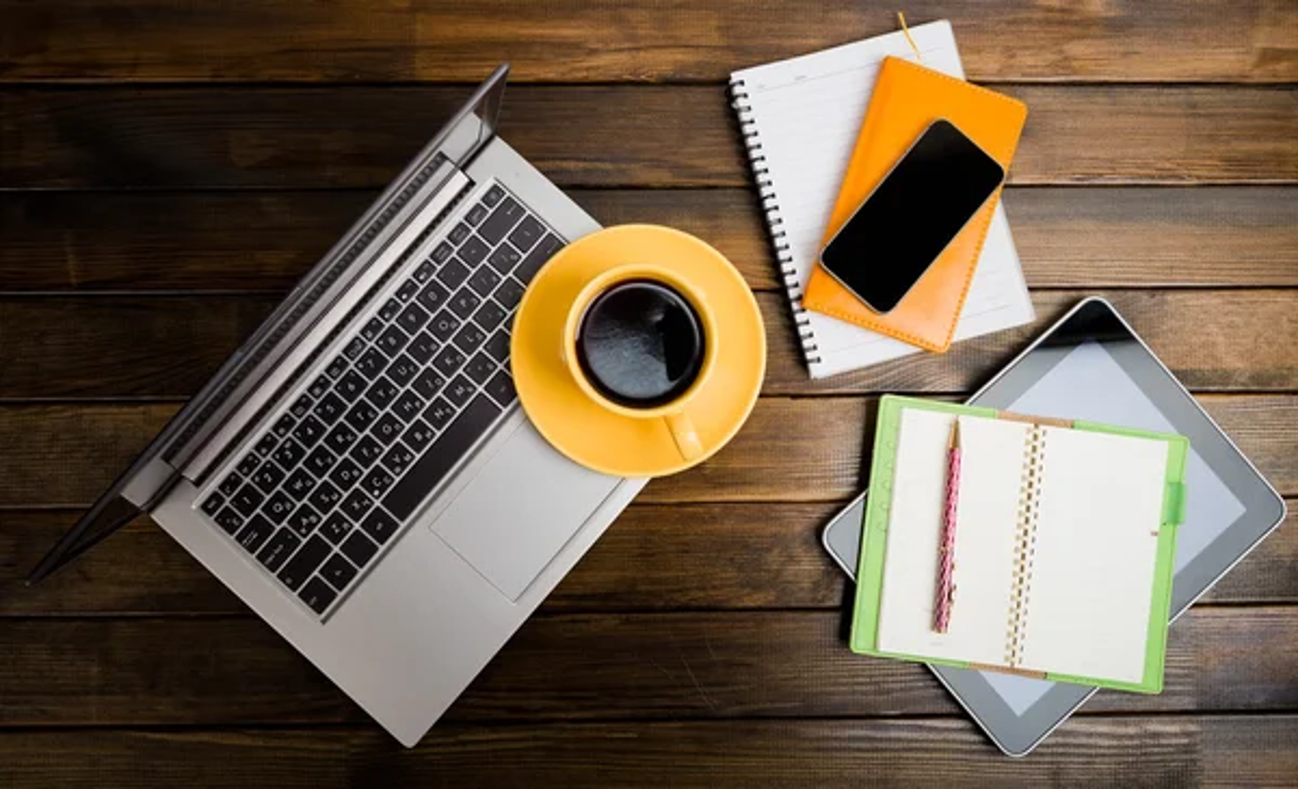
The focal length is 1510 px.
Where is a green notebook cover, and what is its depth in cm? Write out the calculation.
Pixel: (881, 522)
Edge pixels: (864, 522), (1171, 569)
Apparent size = √((1171 − 864)² + (569 − 522)²) = 311 px
Physical size ≈ 20.1 cm
Depth = focal length × physical size / apparent size = 1510 × 20.1 / 311 = 97.6 cm
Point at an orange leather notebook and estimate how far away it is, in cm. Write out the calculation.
Pixel: (879, 156)
Edge pixels: (890, 336), (944, 74)
Apparent size = √((944 − 890)² + (336 − 74)²) = 268 px
Physical size ≈ 17.4 cm
Depth = focal length × physical size / apparent size = 1510 × 17.4 / 268 = 98.0 cm
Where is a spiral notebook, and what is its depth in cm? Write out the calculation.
Pixel: (814, 174)
Edge pixels: (788, 61), (914, 351)
Apparent size = √((914 − 788)² + (351 − 61)²) = 316 px
Physical size ≈ 20.7 cm
Depth = focal length × physical size / apparent size = 1510 × 20.7 / 316 = 98.9 cm
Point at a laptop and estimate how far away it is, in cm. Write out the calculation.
Pixel: (386, 442)
Edge pixels: (314, 662), (502, 65)
Apparent size = √((502 − 314)² + (662 − 65)²) = 626 px
Physical size ≈ 38.6 cm
Depth = focal length × physical size / apparent size = 1510 × 38.6 / 626 = 93.1 cm
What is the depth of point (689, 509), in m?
0.997
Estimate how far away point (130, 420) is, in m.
0.988
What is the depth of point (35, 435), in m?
0.988
